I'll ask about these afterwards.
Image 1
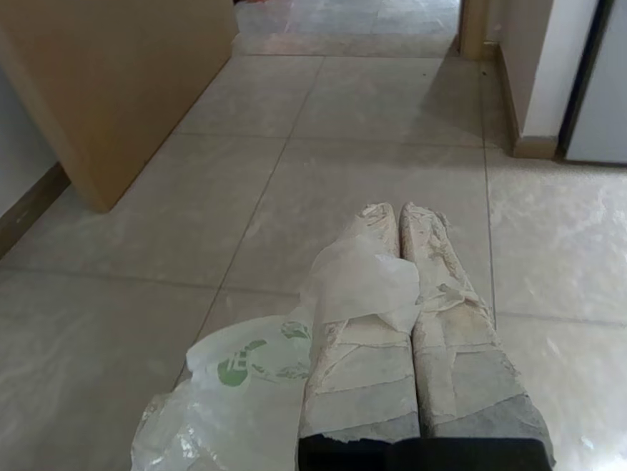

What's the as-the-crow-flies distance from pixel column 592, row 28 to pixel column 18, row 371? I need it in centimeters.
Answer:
144.6
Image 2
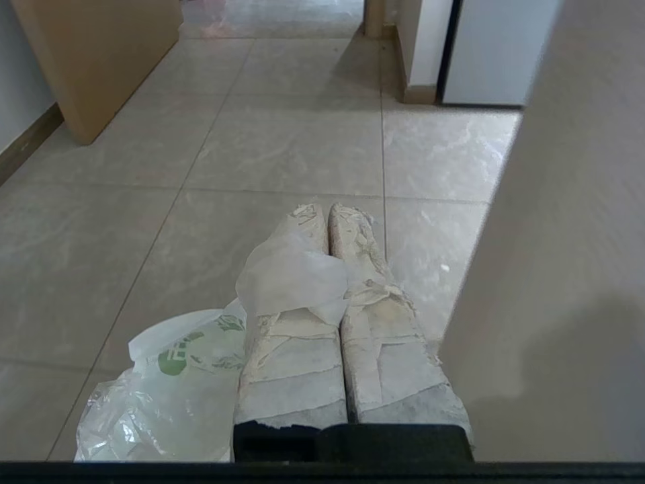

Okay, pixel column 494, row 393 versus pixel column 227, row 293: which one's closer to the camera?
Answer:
pixel column 494, row 393
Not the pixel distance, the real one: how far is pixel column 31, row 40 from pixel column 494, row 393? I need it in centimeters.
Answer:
147.0
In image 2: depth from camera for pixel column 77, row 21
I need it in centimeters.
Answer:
133.9
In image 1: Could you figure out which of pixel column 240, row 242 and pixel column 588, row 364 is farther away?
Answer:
pixel column 240, row 242
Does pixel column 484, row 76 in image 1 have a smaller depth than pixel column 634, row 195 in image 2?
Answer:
no
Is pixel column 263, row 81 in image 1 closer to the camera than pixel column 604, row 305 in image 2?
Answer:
no
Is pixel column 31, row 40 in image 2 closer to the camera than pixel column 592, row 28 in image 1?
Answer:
no
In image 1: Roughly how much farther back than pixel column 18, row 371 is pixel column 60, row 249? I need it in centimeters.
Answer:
25.0
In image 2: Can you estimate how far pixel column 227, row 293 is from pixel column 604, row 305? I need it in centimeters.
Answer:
84.7
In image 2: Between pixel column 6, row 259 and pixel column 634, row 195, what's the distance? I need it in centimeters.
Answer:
130.2
